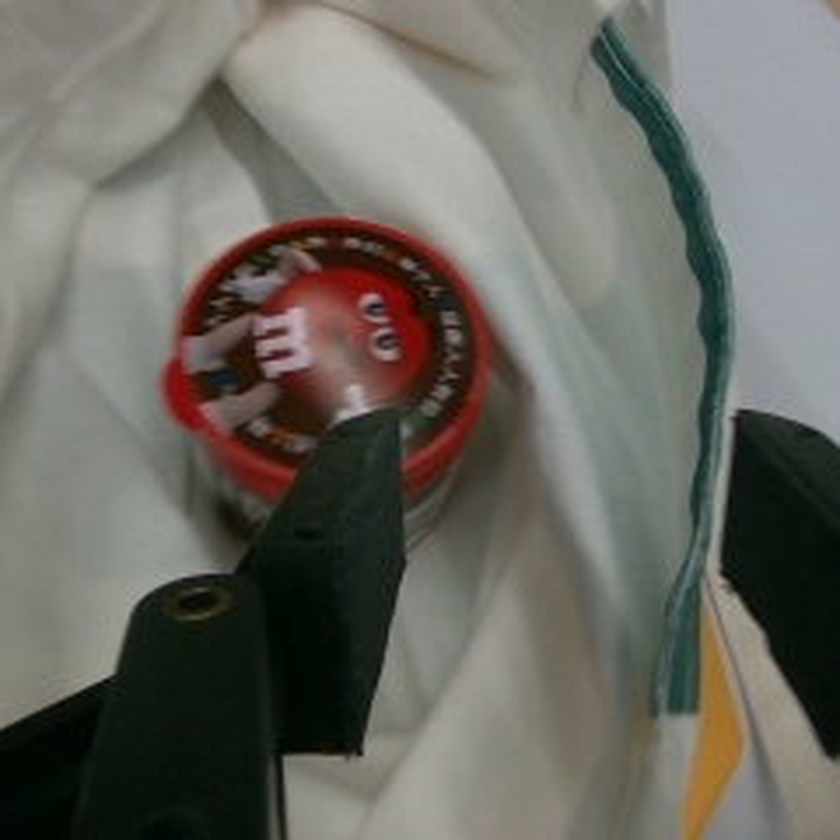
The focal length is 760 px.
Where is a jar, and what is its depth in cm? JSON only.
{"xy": [330, 330], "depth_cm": 15.5}
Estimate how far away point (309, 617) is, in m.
0.071
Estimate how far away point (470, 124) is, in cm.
22.5
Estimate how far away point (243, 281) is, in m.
0.157
